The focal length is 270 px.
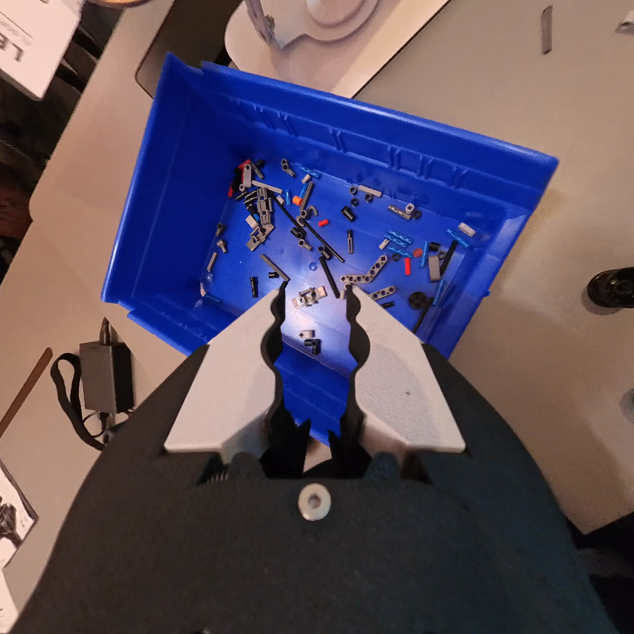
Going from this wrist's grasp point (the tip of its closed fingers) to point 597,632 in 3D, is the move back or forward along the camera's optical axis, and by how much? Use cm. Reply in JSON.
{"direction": "back", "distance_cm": 11.3}

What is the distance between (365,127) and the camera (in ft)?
0.593

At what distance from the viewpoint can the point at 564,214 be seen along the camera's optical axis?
221 mm

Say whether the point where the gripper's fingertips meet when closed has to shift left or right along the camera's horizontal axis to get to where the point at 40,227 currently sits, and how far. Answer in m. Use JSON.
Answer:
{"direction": "left", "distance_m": 0.433}

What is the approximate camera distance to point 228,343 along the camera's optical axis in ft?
0.307

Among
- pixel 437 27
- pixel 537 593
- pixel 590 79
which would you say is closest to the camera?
pixel 537 593

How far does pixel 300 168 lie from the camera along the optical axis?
0.913ft

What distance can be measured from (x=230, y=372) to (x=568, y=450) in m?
0.304

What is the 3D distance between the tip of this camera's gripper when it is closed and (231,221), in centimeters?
21.2

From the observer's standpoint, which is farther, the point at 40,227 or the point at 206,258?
the point at 40,227

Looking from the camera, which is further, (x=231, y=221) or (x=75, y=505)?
(x=231, y=221)

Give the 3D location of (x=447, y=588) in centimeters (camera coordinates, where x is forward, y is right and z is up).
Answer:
(4.0, 1.9, -4.0)

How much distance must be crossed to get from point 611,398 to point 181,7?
0.600 m

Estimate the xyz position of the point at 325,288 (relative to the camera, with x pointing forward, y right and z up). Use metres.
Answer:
(0.284, 0.009, 0.031)

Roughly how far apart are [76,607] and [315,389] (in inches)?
8.03

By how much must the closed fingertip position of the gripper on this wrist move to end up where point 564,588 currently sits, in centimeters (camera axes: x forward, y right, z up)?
(-10.9, 3.9, -5.9)

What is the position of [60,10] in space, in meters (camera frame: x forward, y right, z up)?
(0.136, -0.131, 0.157)

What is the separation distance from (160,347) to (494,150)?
1.328 ft

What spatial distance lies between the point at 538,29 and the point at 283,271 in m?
0.296

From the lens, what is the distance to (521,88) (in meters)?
0.223

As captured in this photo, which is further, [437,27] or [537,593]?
[437,27]

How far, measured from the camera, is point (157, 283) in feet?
0.930

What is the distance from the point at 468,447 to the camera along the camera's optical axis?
6.2 cm

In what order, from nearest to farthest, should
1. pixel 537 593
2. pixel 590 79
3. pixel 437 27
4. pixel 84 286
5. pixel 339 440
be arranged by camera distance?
pixel 537 593 < pixel 339 440 < pixel 590 79 < pixel 437 27 < pixel 84 286

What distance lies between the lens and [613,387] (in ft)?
0.719

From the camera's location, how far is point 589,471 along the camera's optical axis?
0.748ft

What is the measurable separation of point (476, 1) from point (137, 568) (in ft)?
1.302
